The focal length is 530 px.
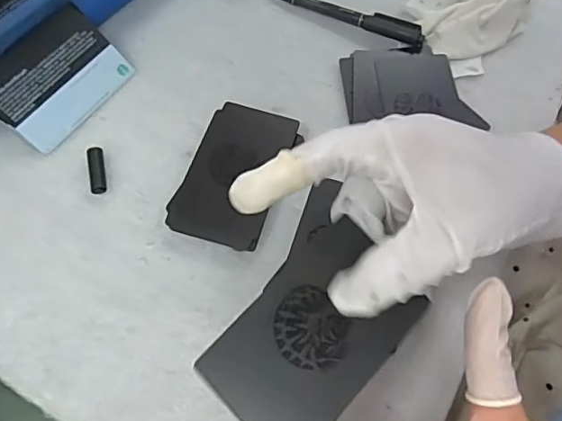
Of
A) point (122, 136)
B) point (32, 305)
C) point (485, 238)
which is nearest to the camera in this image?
point (485, 238)

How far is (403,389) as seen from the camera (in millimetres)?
305

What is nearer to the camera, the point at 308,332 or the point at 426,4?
the point at 308,332

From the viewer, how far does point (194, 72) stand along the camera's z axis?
38.3 centimetres

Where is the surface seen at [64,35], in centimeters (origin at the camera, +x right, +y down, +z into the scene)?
(-14.9, -12.2, 36.1)

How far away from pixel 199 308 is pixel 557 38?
0.33m

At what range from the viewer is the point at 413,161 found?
22.1cm

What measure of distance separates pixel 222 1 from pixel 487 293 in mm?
302

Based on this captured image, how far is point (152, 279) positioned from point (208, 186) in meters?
0.06

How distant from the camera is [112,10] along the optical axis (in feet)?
1.29

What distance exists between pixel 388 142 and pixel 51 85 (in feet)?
0.81

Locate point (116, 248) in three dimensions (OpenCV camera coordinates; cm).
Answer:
(-9.8, 2.1, 33.5)

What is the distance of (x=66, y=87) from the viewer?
36.1cm

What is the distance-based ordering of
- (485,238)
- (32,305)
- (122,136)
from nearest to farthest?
(485,238) < (32,305) < (122,136)

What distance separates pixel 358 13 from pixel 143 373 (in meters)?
0.28

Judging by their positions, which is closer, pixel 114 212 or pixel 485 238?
pixel 485 238

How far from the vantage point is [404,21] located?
1.247 feet

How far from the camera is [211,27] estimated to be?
397 millimetres

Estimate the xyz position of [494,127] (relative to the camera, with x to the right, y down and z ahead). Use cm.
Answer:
(14.7, -5.8, 35.4)

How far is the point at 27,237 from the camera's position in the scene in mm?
340

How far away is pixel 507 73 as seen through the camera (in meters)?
0.38

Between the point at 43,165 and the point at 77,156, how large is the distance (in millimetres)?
22

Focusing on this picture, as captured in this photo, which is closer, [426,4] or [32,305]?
[32,305]
